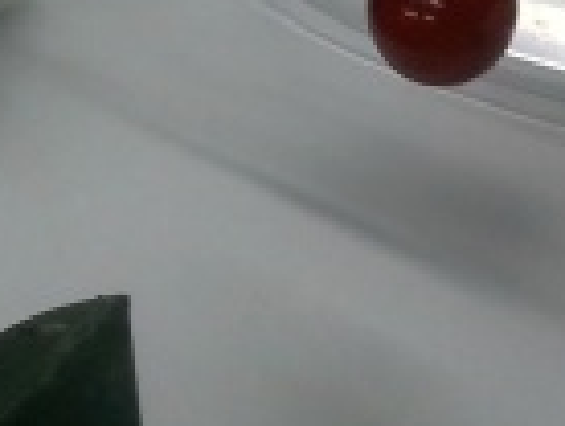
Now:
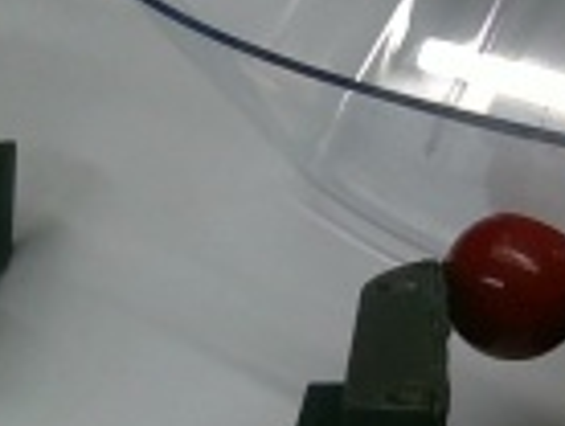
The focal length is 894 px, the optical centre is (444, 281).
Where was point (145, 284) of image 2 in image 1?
[111, 58]
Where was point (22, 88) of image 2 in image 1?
out of view
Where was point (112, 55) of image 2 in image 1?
out of view
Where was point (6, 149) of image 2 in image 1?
out of view
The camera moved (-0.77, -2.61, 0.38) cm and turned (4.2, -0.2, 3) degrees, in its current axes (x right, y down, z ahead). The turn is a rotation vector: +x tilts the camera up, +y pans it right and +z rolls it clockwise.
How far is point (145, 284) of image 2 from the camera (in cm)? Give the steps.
In image 1: (111, 58)
Lens distortion: small
Without the rotation = (111, 58) rotated by (-4.2, 0.2, -3) degrees = (110, 144)
Disparity in y = 144 − 284 = -140 px
Pixels from centre = 144 − 281 = -137 px
Depth = (focal length × move down − pixels from centre × move ahead) / disparity = (894 × (-2.61) − (-137) × 0.38) / (-140) = (-2333.34 − (-52.06)) / (-140) = -2281.28 / (-140) = 16.3 cm
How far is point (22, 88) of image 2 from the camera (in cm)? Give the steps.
In image 1: out of view, so can't triangulate
Estimated depth ≈ 19.8 cm
